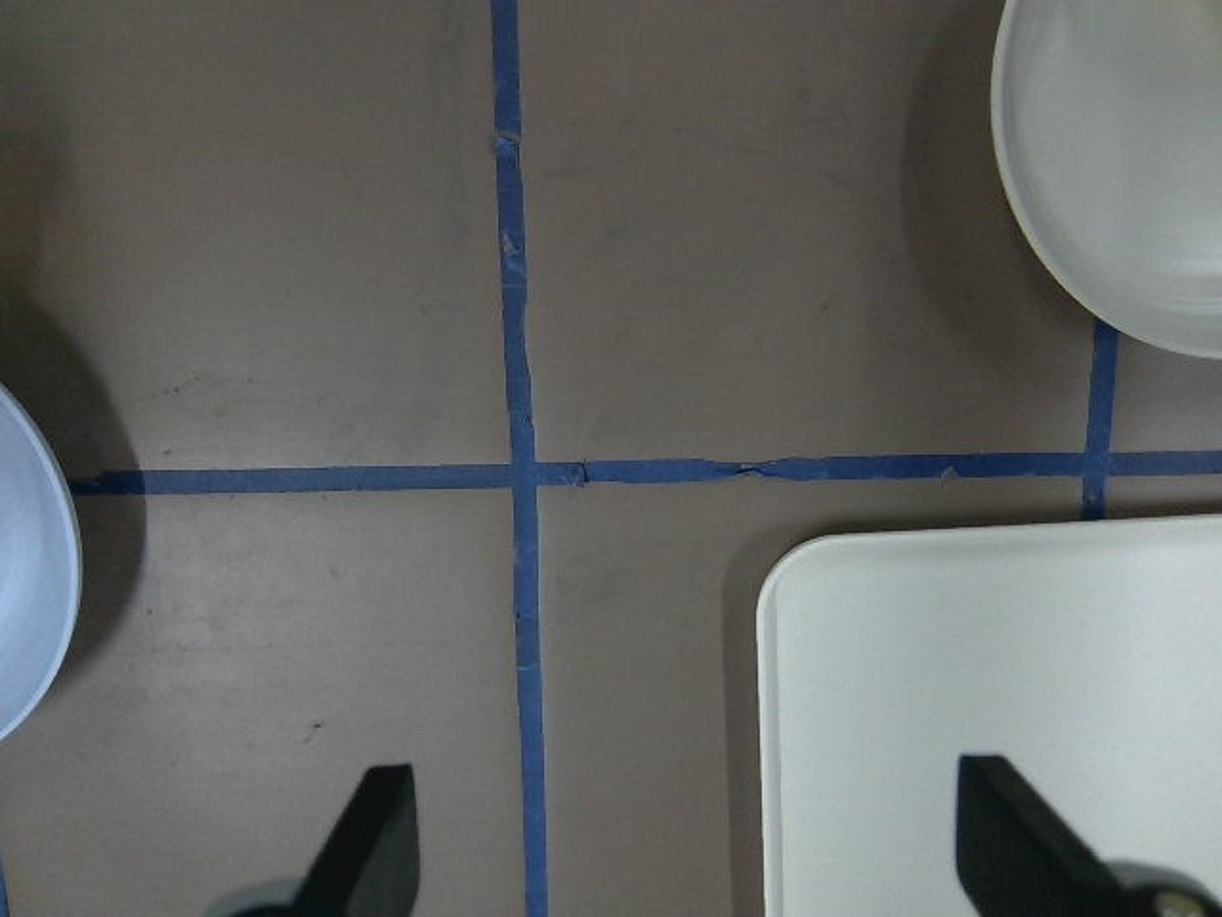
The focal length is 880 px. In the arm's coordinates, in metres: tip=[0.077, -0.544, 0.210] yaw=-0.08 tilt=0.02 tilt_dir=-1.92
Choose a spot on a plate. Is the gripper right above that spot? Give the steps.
Plate: at (1104, 85)
Going straight down, the gripper lands at: (648, 540)
Gap right in the image ≈ 0.176 m
Gap up in the image ≈ 0.178 m
Image right, in the arm's axes = (cos(yaw), sin(yaw)) = (cos(-0.08), sin(-0.08)) = (0.997, -0.080)
Image up, in the arm's axes = (-sin(yaw), cos(yaw)) = (0.080, 0.997)
Move = gap right × image right + gap up × image up = 0.176 × (0.997, -0.080) + 0.178 × (0.080, 0.997) = (0.190, 0.163) m
New position = tip + move = (0.077, -0.544) + (0.190, 0.163) = (0.267, -0.381) m
Distance to move = √(0.190² + 0.163²) = 0.250 m
Lined up (within 0.02 m)? 0.250 ≥ 0.02, so no
